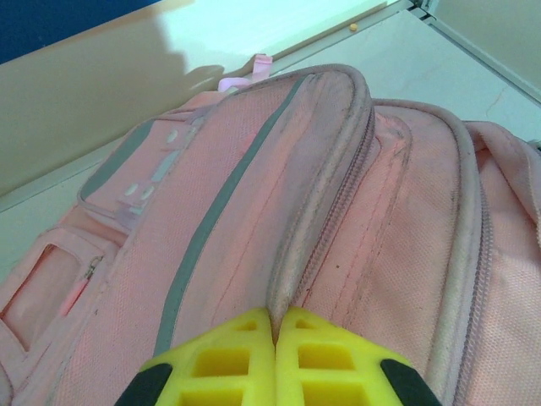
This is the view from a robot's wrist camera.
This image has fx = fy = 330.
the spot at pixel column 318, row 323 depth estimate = 0.080m.
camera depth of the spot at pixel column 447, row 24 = 0.559m.
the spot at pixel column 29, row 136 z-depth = 0.381m.
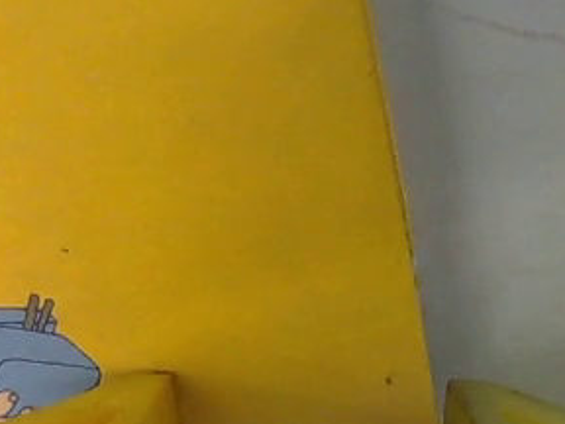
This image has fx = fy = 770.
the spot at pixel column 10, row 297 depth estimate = 0.087m.
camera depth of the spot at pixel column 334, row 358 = 0.082m.
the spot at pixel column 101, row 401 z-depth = 0.086m.
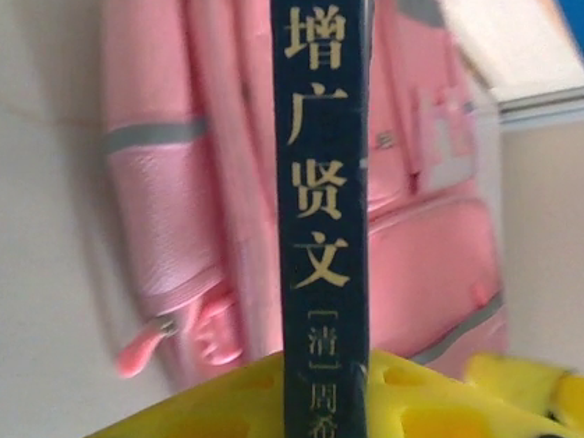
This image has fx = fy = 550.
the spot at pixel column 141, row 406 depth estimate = 0.297m.
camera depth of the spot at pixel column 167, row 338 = 0.292m.
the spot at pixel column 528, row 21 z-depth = 0.672m.
